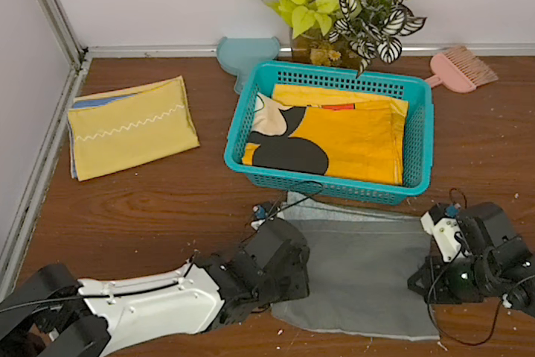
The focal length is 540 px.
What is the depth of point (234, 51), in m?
1.242
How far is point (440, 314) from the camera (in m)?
0.862
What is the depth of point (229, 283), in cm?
64.8
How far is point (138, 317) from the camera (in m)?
0.511
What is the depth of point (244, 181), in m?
0.991
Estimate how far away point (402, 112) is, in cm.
106.5
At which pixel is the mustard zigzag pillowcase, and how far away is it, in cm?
(149, 121), 110.0 cm
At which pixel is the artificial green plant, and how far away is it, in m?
(349, 15), 0.943 m
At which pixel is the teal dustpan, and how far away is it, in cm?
(239, 56), 122.2 cm
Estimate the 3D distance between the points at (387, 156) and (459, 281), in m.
0.280
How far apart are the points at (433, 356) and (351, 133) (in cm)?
40.1
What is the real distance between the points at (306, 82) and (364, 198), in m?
0.263
